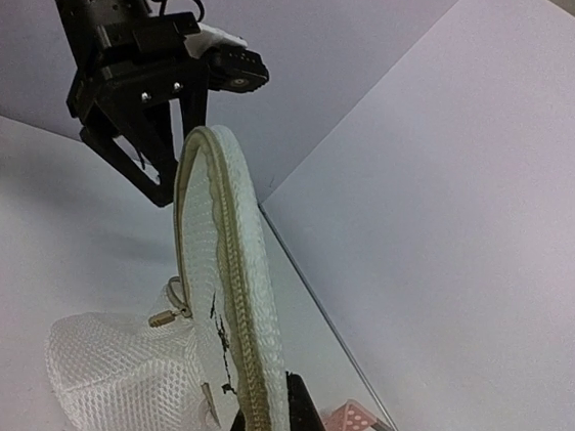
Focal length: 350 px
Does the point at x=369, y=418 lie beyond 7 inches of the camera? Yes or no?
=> Yes
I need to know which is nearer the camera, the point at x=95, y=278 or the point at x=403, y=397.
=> The point at x=95, y=278
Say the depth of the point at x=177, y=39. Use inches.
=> 7.1 inches
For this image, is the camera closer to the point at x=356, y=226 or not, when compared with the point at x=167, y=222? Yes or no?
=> No
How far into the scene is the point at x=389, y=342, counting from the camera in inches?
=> 27.4 inches
